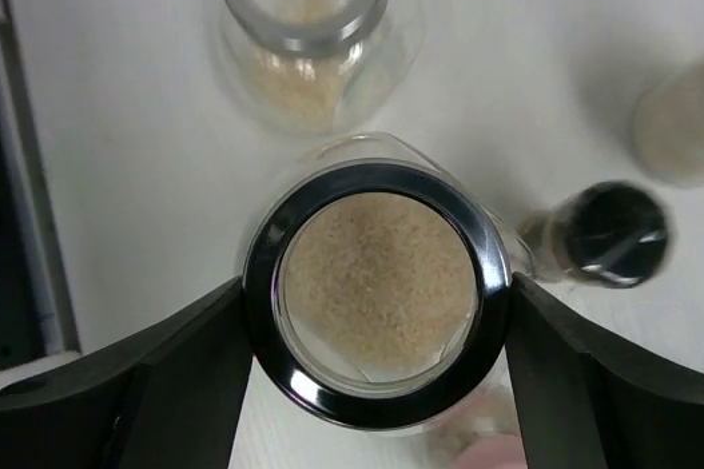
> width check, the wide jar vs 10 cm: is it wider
Nope.
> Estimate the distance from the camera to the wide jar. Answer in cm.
13.6 cm from the camera.
